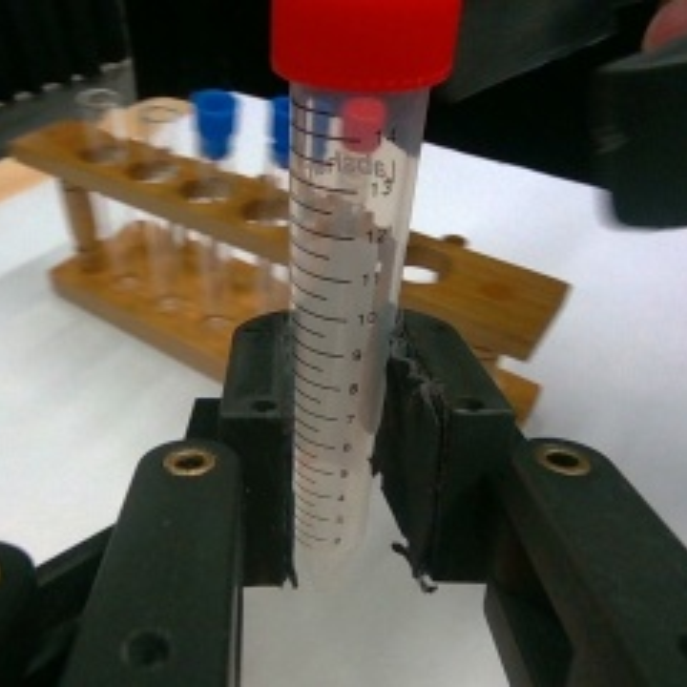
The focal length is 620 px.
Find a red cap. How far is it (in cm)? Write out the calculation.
Location: (350, 44)
Endpoints: (273, 45), (453, 45)
Apparent size = 453 − 273 = 180 px
Physical size ≈ 1.9 cm
Distance from the camera = focal length × physical size ÷ apparent size = 620 × 1.9 ÷ 180 = 6.5 cm
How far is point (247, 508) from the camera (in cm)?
7.9
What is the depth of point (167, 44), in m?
1.343
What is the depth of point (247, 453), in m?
0.077
